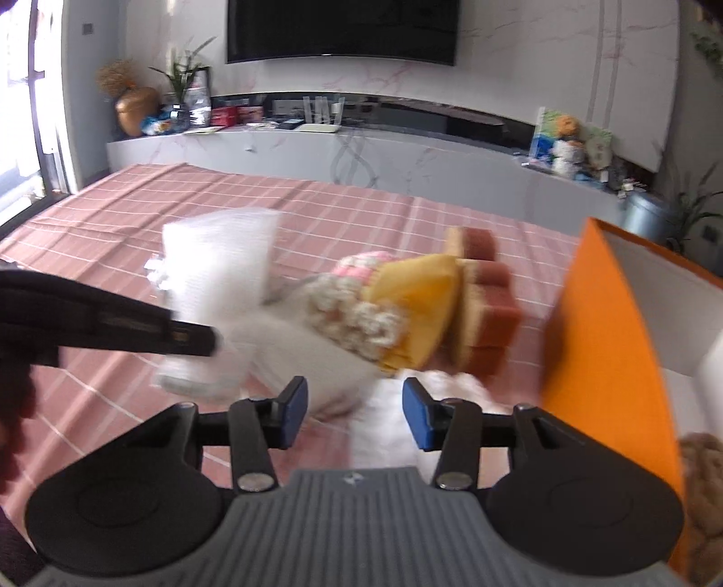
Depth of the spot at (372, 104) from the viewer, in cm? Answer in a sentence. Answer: I'd say 149 cm.
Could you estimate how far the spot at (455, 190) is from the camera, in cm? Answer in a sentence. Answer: It's about 140 cm away.
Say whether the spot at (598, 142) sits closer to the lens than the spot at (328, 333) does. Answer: nope
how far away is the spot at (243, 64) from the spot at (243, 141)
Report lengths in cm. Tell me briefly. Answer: 54 cm or so.
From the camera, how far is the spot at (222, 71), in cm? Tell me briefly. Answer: 155 cm.
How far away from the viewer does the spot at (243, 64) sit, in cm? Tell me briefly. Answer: Around 150 cm.
